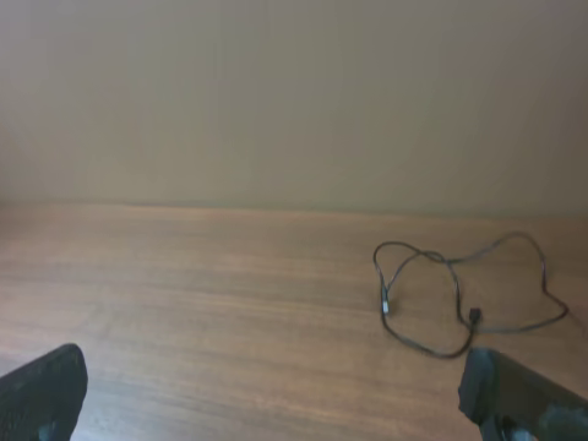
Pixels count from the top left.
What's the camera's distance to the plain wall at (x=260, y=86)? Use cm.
about 63.1 centimeters
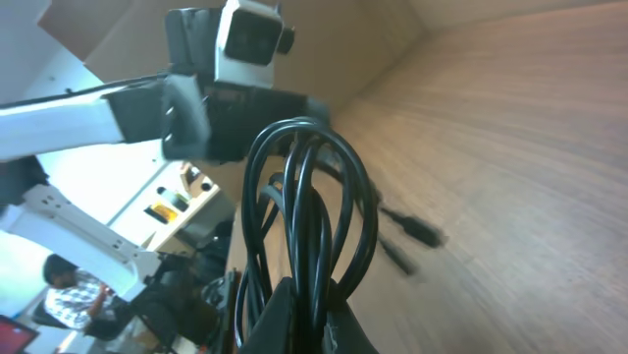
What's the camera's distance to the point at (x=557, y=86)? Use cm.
about 38.9 centimeters
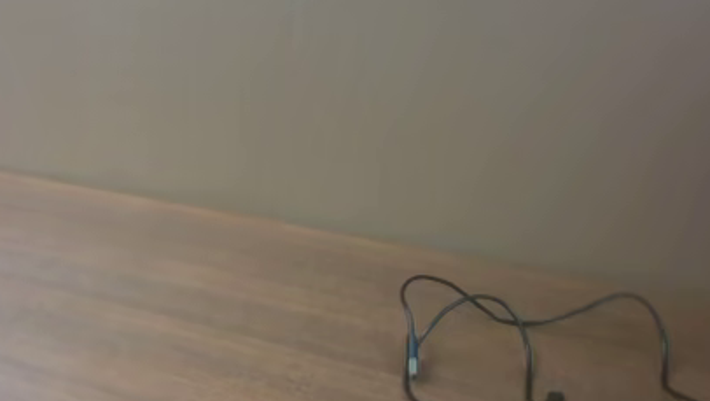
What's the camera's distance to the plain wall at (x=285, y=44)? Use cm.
about 61.1 centimeters
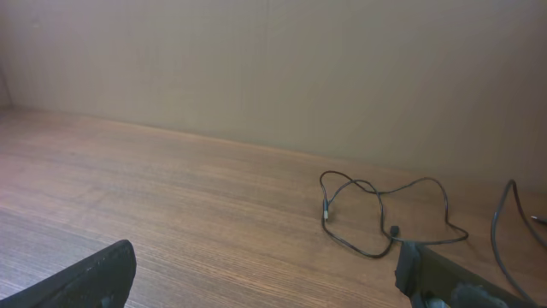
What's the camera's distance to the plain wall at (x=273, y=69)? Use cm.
about 60.5 centimeters
